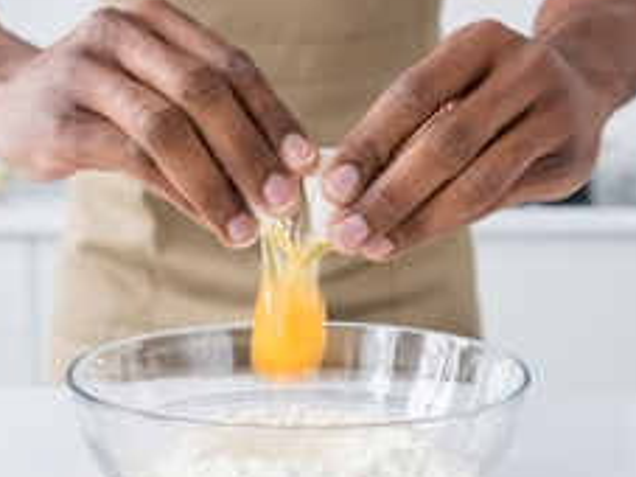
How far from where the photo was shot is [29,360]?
80.8 inches

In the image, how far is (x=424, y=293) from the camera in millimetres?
1181

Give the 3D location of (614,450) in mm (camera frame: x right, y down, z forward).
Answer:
(185, 132, 763)

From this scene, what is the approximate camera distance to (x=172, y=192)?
70 centimetres

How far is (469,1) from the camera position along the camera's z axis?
8.06 feet

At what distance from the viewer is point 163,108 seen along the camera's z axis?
0.66m

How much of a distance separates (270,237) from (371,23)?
1.82 ft

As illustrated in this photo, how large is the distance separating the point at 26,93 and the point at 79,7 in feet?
5.91

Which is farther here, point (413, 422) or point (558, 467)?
point (558, 467)

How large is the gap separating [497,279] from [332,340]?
50.5 inches

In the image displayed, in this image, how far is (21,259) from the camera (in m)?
2.02

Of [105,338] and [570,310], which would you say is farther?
[570,310]

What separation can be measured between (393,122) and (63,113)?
0.63 feet

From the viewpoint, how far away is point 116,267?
1185mm

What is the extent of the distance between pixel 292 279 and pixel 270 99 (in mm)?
104

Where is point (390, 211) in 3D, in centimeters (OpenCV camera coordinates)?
(4, -1, 67)

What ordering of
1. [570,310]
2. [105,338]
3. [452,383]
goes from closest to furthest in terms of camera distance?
1. [452,383]
2. [105,338]
3. [570,310]

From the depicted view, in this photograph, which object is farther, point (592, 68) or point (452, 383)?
point (592, 68)

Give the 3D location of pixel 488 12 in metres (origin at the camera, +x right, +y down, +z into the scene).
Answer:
(0.33, -0.44, 2.45)

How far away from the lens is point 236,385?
75 cm

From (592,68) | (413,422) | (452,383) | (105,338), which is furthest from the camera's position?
(105,338)

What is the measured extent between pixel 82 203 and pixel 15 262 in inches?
33.2

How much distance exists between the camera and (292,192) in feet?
2.16
